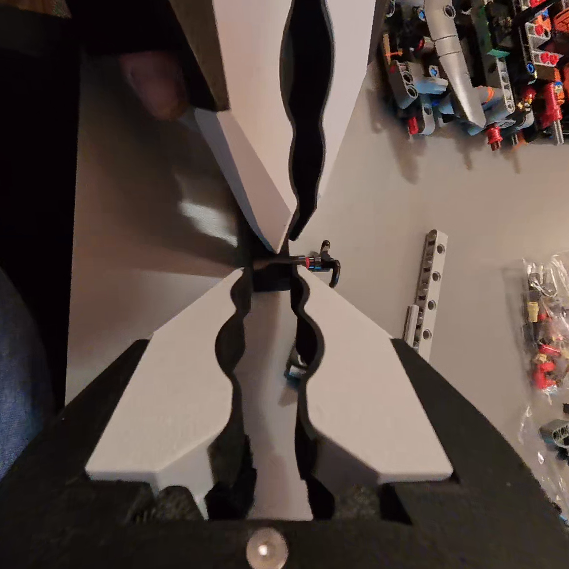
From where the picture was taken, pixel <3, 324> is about 131 millimetres away.
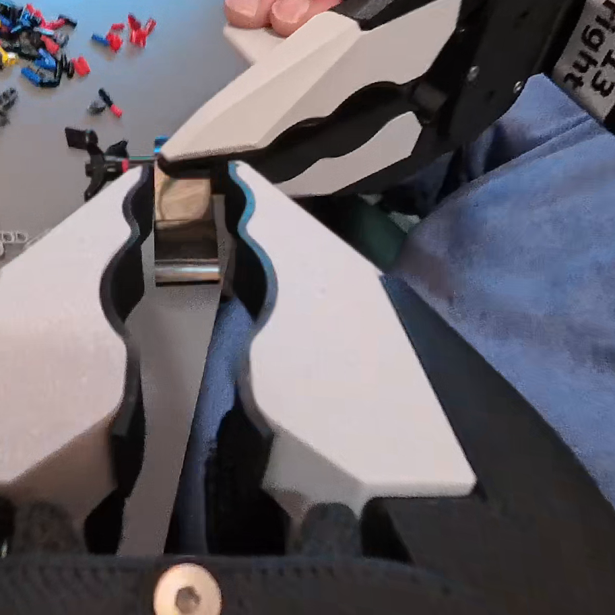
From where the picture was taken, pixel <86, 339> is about 78 millimetres away.
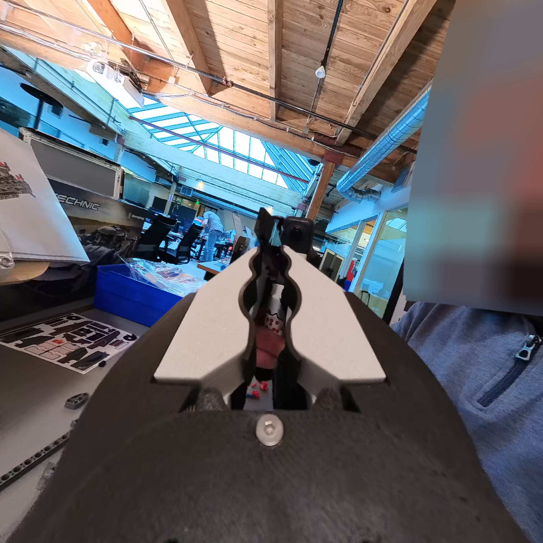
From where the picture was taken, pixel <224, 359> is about 68 millimetres away.
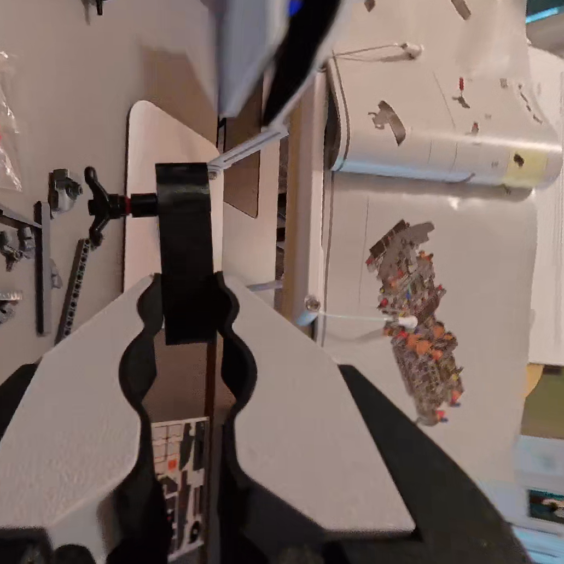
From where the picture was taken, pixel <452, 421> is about 399 millimetres away.
